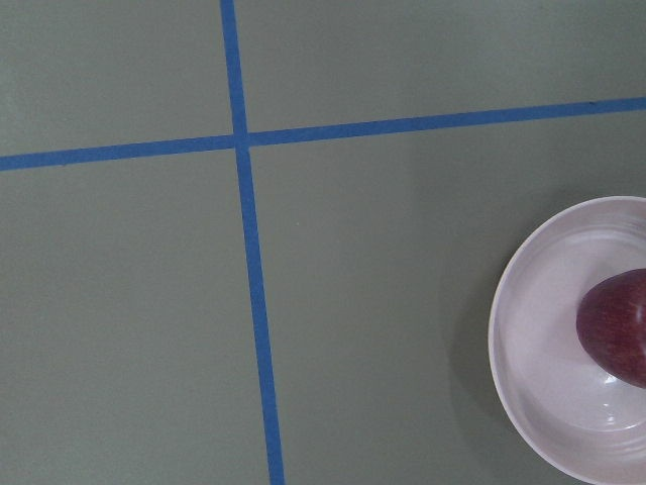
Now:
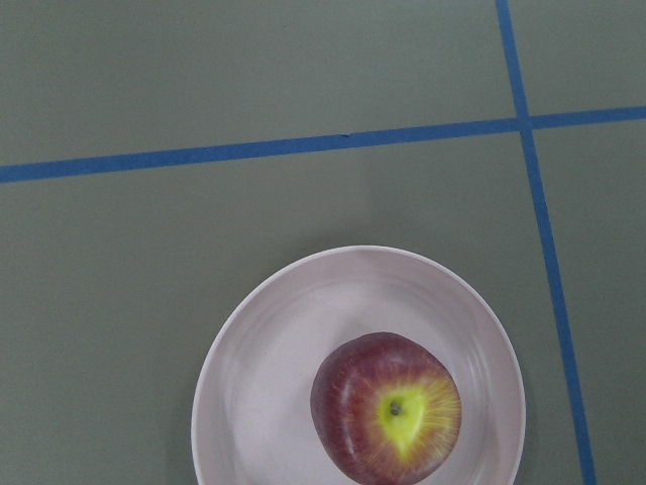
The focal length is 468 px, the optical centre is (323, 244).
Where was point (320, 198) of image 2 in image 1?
[571, 157]
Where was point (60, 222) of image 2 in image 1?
[365, 173]
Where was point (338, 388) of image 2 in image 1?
[633, 309]
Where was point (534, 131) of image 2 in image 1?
out of view
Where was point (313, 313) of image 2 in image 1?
[568, 255]
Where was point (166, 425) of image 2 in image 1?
[447, 341]
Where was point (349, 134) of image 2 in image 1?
[596, 102]
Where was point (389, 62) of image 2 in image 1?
[629, 38]
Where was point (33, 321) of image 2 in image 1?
[347, 252]
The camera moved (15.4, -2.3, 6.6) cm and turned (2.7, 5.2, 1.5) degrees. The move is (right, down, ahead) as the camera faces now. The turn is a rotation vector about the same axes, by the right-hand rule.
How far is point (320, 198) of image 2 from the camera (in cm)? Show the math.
In image 1: (571, 157)
Lens distortion: small
Without the rotation = (571, 157) rotated by (-2.7, -5.2, -1.5) degrees = (515, 177)
Shift in x = 515 - 320 = 195 px
Pixels from centre = 515 - 323 = 192 px
Depth = (focal length · move right - pixels from centre · move ahead) / shift = (468 · 15.4 - 192 · 6.6) / 195 = (7207.2 - 1267.2) / 195 = 5940 / 195 = 30.5 cm
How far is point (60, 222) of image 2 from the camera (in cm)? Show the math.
In image 1: (365, 173)
Lens distortion: small
Without the rotation = (365, 173) rotated by (-2.7, -5.2, -1.5) degrees = (321, 195)
Shift in x = 321 - 60 = 261 px
Pixels from centre = 321 - 323 = -2 px
Depth = (focal length · move right - pixels from centre · move ahead) / shift = (468 · 15.4 - (-2) · 6.6) / 261 = (7207.2 - (-13.2)) / 261 = 7220.4 / 261 = 27.7 cm
